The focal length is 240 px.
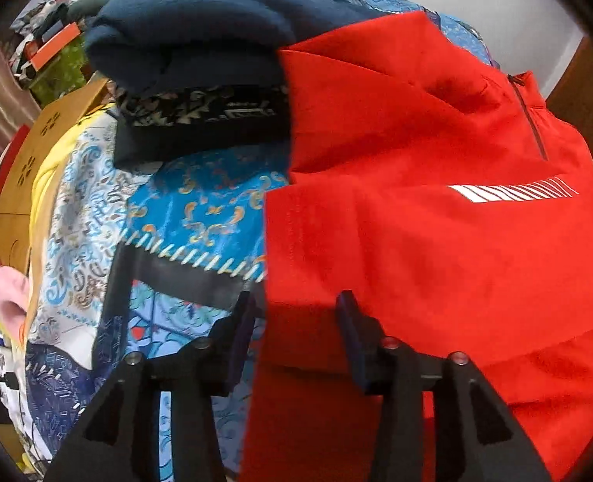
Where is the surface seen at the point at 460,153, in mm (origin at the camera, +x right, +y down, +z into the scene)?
(121, -64, 137)

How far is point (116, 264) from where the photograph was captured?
0.508 ft

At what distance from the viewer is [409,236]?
0.118m

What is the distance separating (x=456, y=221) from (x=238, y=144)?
18.9 cm

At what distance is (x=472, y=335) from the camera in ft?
0.304

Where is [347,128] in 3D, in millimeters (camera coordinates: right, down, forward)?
(30, -67, 129)

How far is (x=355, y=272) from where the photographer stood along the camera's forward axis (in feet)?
0.396

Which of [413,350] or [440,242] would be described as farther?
[440,242]

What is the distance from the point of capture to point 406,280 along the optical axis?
0.369 feet

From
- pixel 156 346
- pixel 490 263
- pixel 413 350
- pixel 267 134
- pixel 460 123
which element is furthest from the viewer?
pixel 267 134

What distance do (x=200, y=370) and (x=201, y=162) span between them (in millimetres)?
181

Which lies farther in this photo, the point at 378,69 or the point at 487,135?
the point at 487,135

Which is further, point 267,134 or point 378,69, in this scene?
point 267,134

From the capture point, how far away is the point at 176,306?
16.1cm

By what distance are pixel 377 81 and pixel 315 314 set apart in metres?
0.133

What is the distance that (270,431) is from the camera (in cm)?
9.5

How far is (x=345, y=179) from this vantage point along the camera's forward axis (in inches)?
5.59

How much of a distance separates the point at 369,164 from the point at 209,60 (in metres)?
0.118

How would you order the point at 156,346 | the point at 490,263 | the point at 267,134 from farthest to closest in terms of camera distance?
the point at 267,134, the point at 156,346, the point at 490,263

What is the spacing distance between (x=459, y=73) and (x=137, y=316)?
0.328 meters

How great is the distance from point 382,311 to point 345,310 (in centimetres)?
2.4

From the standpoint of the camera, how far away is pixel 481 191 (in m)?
0.128

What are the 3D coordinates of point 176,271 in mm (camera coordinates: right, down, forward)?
(-91, 23, 164)
